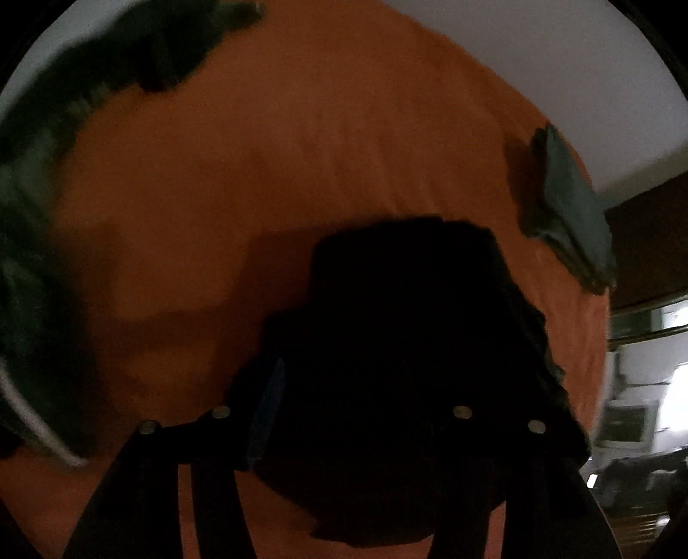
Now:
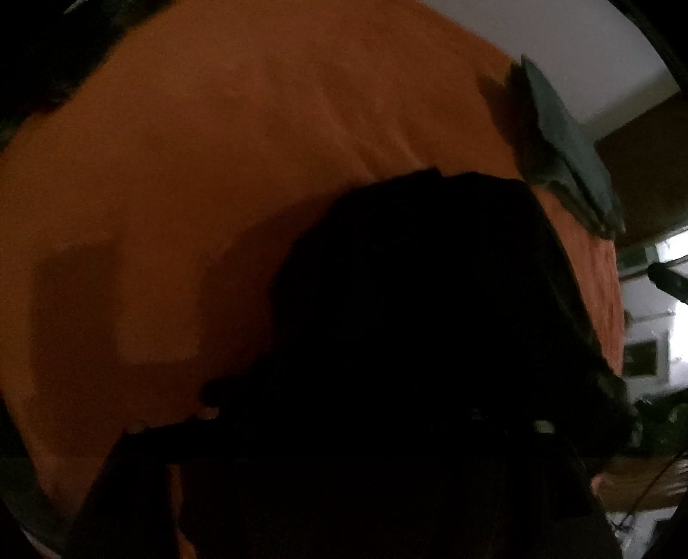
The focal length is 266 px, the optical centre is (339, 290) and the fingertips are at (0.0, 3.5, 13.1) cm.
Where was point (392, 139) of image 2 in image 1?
[419, 186]
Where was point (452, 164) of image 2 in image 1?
[461, 211]
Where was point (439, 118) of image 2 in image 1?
[459, 174]
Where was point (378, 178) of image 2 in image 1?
[403, 211]
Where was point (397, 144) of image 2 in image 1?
[422, 190]
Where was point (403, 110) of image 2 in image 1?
[433, 159]
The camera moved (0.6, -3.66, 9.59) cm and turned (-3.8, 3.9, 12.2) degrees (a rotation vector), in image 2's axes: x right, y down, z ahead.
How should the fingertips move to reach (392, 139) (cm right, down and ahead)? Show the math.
Same point in image 1: (419, 186)
Lens distortion: too large to triangulate
Depth by eye: about 17.7 cm
Right of the camera: about 4.1 cm
Down from the camera: about -11.6 cm
From the fingertips = (right, down, depth) - fingertips = (4.1, -11.6, 17.7) - (0.0, 3.5, 13.1) = (4.1, -15.1, 4.6) cm
Between the fingers? no
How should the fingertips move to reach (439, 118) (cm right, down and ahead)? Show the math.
Same point in image 1: (459, 174)
Lens distortion: too large to triangulate
Depth by eye: about 20.3 cm
Right of the camera: about 9.6 cm
Down from the camera: about -16.5 cm
From the fingertips = (right, down, depth) - fingertips = (9.6, -16.5, 20.3) - (0.0, 3.5, 13.1) = (9.6, -20.0, 7.2) cm
Between the fingers? no
